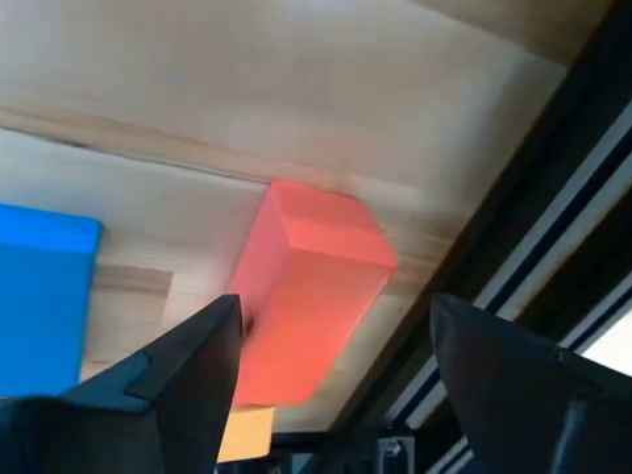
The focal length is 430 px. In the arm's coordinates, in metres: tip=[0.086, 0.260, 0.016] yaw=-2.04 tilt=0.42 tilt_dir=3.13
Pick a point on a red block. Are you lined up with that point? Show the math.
Red block: at (306, 290)
Where the gripper would land: (341, 310)
Offset right in the image ≈ -0.009 m
Offset up in the image ≈ 0.010 m
Image right, in the arm's axes = (cos(yaw), sin(yaw)) = (cos(-2.04), sin(-2.04)) = (-0.452, -0.892)
Image up, in the arm's axes = (-sin(yaw), cos(yaw)) = (0.892, -0.452)
Move = offset right × image right + offset up × image up = -0.009 × (-0.452, -0.892) + 0.010 × (0.892, -0.452) = (0.013, 0.004) m
New position = tip + move = (0.086, 0.260) + (0.013, 0.004) = (0.099, 0.264) m
Length of the move = √(0.013² + 0.004²) = 0.014 m
Lined up (within 0.02 m)? 0.014 < 0.02, so yes
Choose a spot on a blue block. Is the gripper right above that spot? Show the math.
Blue block: at (21, 296)
Where the gripper would land: (341, 310)
Offset right in the image ≈ -0.075 m
Offset up in the image ≈ 0.009 m
Image right, in the arm's axes = (cos(yaw), sin(yaw)) = (cos(-2.04), sin(-2.04)) = (-0.452, -0.892)
Image up, in the arm's axes = (-sin(yaw), cos(yaw)) = (0.892, -0.452)
Move = offset right × image right + offset up × image up = -0.075 × (-0.452, -0.892) + 0.009 × (0.892, -0.452) = (0.042, 0.063) m
New position = tip + move = (0.086, 0.260) + (0.042, 0.063) = (0.128, 0.323) m
Length of the move = √(0.042² + 0.063²) = 0.076 m
Lined up (within 0.02 m)? 0.076 ≥ 0.02, so no
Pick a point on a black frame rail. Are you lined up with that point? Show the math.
Black frame rail: at (556, 237)
Where the gripper would land: (341, 310)
Offset right in the image ≈ 0.068 m
Offset up in the image ≈ 0.004 m
Image right, in the arm's axes = (cos(yaw), sin(yaw)) = (cos(-2.04), sin(-2.04)) = (-0.452, -0.892)
Image up, in the arm's axes = (-sin(yaw), cos(yaw)) = (0.892, -0.452)
Move = offset right × image right + offset up × image up = 0.068 × (-0.452, -0.892) + 0.004 × (0.892, -0.452) = (-0.027, -0.062) m
New position = tip + move = (0.086, 0.260) + (-0.027, -0.062) = (0.059, 0.198) m
Length of the move = √((-0.027)² + (-0.062)²) = 0.068 m
Lined up (within 0.02 m)? 0.068 ≥ 0.02, so no
